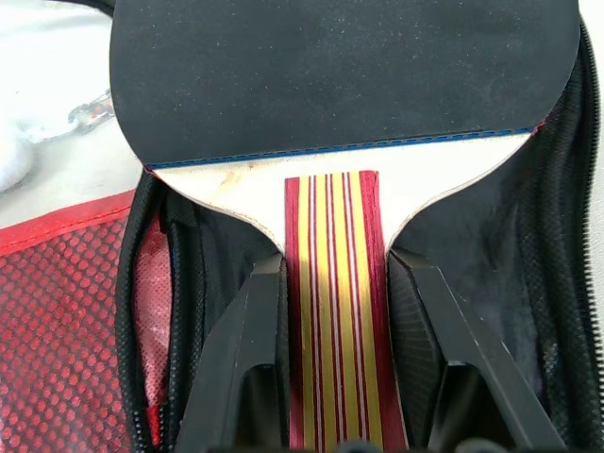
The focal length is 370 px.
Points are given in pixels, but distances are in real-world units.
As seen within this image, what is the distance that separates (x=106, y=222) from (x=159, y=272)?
36mm

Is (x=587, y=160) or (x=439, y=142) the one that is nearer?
(x=439, y=142)

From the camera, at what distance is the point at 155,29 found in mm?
117

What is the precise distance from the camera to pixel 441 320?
65mm

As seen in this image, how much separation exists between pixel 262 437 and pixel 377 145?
0.076m

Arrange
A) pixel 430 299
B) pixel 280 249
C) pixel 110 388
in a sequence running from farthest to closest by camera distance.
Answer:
pixel 110 388 → pixel 280 249 → pixel 430 299

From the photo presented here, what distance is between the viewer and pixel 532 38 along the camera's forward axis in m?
0.105

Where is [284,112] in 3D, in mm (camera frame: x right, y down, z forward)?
(-4, -33, 109)

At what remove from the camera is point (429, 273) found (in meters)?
0.074

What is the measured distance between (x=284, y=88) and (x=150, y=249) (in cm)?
7.4

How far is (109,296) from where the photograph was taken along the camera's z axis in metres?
0.135

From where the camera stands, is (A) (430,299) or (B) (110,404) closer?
(A) (430,299)

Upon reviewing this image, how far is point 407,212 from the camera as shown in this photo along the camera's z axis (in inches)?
3.62

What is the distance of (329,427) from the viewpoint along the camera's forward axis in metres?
0.078

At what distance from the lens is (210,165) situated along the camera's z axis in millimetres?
107

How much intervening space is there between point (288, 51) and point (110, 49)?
0.059 m

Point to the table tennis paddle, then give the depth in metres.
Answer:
(340, 76), 0.109 metres

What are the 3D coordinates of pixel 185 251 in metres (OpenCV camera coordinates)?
(-0.040, 0.009, 0.132)
